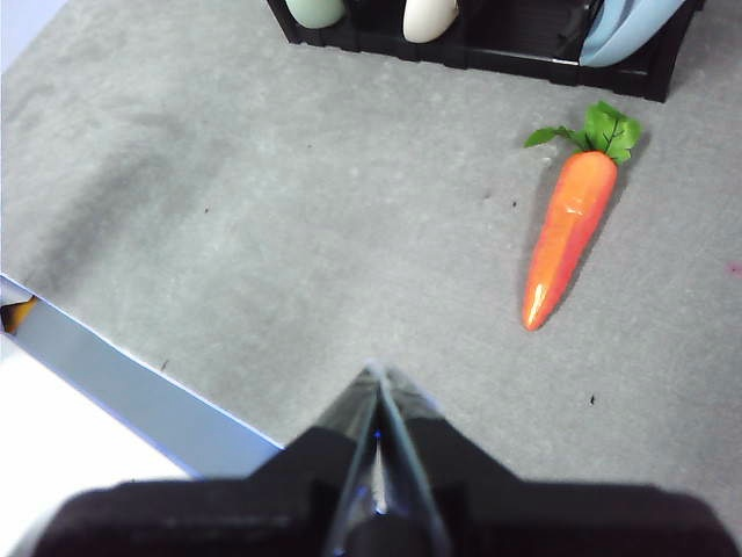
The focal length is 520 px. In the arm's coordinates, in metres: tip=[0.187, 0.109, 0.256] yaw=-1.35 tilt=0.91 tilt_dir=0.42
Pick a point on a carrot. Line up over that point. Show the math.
Carrot: at (586, 182)
Where the gripper would land: (470, 497)
Gap right in the picture ~ 0.104 m
Gap up in the picture ~ 0.203 m
Picture right, in the arm's axes = (cos(yaw), sin(yaw)) = (cos(-1.35), sin(-1.35)) = (0.219, -0.976)
Picture up, in the arm's axes = (-sin(yaw), cos(yaw)) = (0.976, 0.219)
Move = gap right * picture right + gap up * picture up = 0.104 * (0.219, -0.976) + 0.203 * (0.976, 0.219) = (0.221, -0.057) m
Goal = tip + move = (0.187, 0.109) + (0.221, -0.057) = (0.408, 0.052) m
Distance to move = sqrt(0.221**2 + (-0.057)**2) = 0.228 m
Lined up before the move (within 0.02 m)? 0.228 >= 0.02, so no
